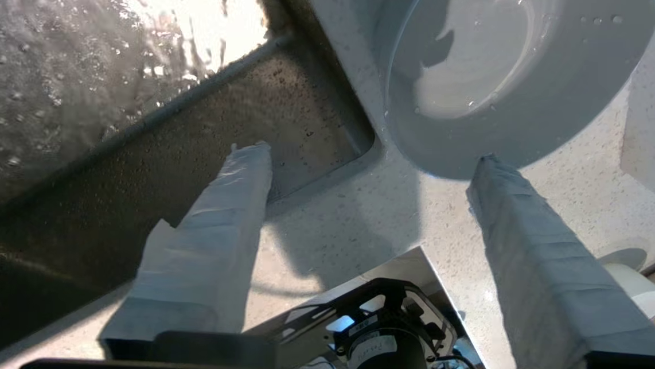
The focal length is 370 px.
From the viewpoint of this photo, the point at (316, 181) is 10.1 in away.
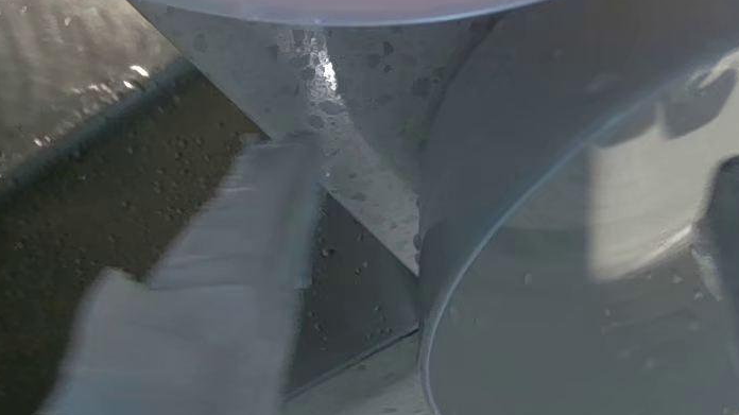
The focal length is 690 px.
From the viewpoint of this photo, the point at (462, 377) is 5.6 in away.
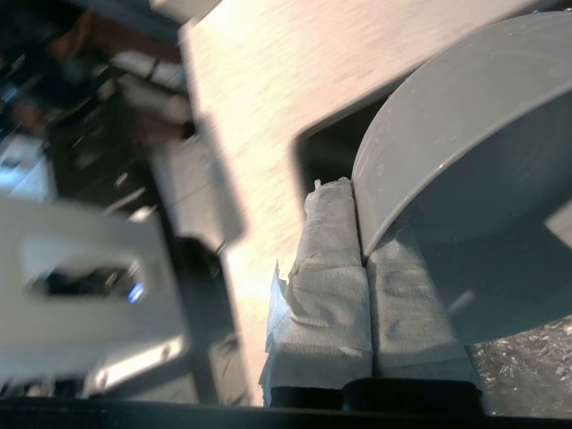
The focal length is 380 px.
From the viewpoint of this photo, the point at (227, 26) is 13.4 in away.
